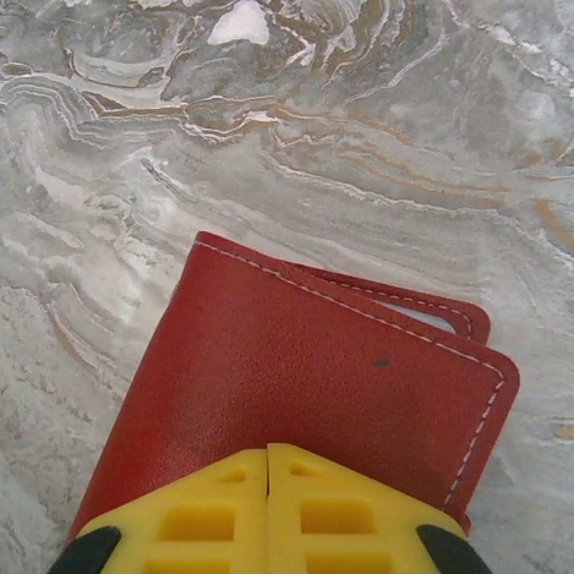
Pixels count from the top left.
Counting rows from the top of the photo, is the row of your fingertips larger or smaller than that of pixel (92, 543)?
smaller
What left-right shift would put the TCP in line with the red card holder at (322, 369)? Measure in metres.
right 0.010 meters
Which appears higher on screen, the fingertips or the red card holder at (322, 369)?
the red card holder at (322, 369)
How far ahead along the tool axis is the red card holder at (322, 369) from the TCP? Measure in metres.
0.007 meters
